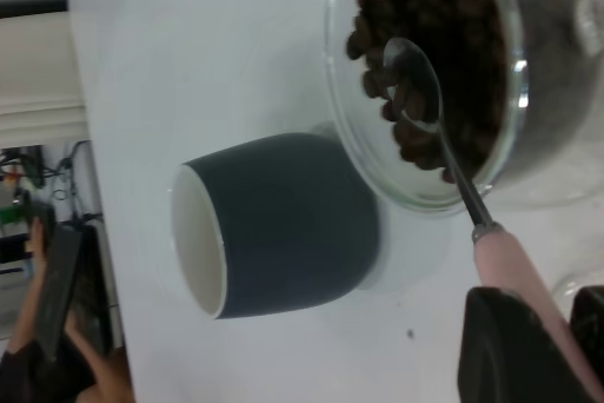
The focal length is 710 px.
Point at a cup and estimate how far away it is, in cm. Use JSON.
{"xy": [274, 216], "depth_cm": 33.7}
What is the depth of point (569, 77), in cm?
18.0
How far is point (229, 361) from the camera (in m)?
0.61
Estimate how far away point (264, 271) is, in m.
0.34
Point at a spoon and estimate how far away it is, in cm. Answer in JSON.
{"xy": [505, 268], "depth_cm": 14.4}
